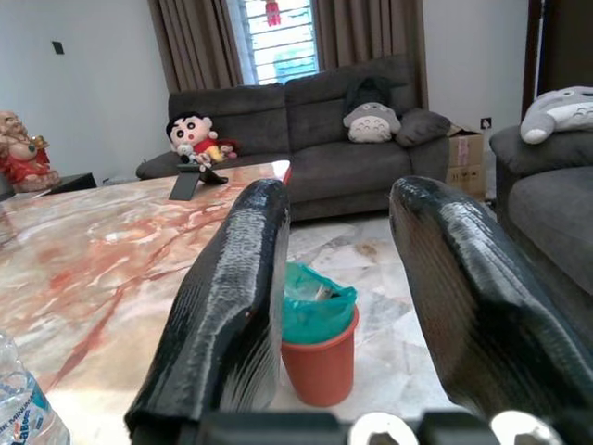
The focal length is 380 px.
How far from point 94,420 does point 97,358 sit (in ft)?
0.250

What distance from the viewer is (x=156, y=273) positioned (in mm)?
492

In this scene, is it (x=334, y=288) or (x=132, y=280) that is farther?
(x=334, y=288)

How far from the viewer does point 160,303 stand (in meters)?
0.420

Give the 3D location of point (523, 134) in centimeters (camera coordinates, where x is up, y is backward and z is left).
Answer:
(30.2, -135.0, -85.0)

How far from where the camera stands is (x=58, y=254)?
62.0 cm

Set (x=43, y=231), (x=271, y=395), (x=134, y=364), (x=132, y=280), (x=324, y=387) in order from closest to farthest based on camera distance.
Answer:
(x=271, y=395) < (x=134, y=364) < (x=132, y=280) < (x=43, y=231) < (x=324, y=387)

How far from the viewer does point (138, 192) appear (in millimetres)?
905

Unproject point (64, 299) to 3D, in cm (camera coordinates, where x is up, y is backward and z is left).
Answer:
(-10.3, -46.9, 28.3)

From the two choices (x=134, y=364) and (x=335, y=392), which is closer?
(x=134, y=364)

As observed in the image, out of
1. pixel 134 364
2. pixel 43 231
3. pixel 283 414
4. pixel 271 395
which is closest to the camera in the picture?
pixel 283 414

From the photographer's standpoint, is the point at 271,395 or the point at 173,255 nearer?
the point at 271,395

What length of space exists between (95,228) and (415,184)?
74.4 centimetres

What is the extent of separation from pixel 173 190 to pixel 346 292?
1.777 feet

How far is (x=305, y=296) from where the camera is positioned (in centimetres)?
109.7

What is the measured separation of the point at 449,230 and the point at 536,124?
156.2 cm

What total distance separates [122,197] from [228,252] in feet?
3.022

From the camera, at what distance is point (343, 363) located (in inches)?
41.65

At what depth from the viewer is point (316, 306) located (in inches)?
38.88

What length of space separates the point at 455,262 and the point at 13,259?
2.498ft

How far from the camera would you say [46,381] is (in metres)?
0.335

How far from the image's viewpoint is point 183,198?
77.9cm

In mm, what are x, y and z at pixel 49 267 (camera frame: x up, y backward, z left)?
(-76, -572, 368)
